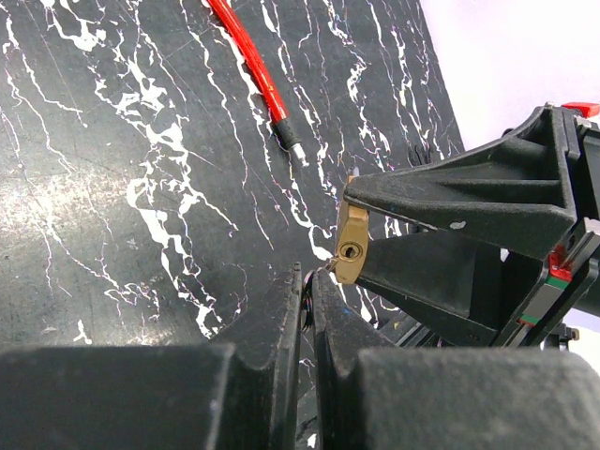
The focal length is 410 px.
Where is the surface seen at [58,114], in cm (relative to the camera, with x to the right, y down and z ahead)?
(-15.3, -7.0, 26.1)

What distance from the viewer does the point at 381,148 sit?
0.492 metres

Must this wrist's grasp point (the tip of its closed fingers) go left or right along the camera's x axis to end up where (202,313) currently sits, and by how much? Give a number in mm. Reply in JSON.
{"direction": "left", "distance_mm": 75}

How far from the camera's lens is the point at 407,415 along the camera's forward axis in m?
0.030

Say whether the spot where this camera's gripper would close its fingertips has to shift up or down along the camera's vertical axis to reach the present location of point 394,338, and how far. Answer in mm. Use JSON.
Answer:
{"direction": "down", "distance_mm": 109}

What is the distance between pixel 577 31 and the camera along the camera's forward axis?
0.531 metres

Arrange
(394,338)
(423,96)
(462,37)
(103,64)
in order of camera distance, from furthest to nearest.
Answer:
(462,37), (423,96), (394,338), (103,64)

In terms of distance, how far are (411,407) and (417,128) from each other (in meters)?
0.573

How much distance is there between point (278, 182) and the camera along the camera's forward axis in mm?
375

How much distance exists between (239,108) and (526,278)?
0.274 meters

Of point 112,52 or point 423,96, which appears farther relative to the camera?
point 423,96

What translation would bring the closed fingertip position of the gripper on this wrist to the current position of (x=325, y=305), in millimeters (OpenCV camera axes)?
(4, 1, -46)

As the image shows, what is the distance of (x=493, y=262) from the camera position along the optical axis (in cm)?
19.8

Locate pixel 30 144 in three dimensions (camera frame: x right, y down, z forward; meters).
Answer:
(-0.163, -0.048, 0.248)

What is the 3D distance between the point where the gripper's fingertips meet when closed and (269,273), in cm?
20.4

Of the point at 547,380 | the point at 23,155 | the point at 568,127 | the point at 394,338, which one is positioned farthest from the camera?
the point at 394,338

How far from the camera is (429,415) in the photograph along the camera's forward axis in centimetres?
3.0

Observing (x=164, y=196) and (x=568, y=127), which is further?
(x=164, y=196)

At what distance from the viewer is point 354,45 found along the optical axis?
0.492 m

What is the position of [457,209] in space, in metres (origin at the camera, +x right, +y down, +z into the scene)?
(0.057, -0.006, 0.146)

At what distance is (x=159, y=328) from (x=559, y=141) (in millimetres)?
259

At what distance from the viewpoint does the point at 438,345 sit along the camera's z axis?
475 millimetres

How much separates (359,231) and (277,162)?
0.228 meters

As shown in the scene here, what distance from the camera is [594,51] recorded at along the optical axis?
52.4 cm

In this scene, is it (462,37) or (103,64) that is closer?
(103,64)

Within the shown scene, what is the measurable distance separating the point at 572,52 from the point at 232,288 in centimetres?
55.8

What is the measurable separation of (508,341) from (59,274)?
0.249 metres
